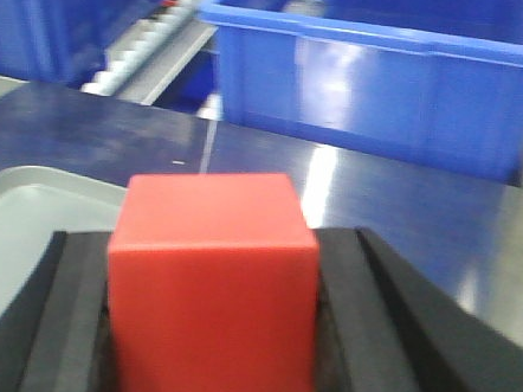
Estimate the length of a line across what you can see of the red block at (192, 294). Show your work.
Real span ≈ 3.3 cm
Endpoints: (109, 294), (316, 294)
Apparent span = 316 - 109 = 207 px
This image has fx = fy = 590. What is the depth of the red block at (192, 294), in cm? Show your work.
Depth = focal length · real span / apparent span = 590 · 3.3 / 207 = 9.4 cm
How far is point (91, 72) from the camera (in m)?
0.825
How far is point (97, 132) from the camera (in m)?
0.627
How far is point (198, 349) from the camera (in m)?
0.097
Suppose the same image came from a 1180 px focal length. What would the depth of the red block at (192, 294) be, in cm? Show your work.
Depth = focal length · real span / apparent span = 1180 · 3.3 / 207 = 18.8 cm
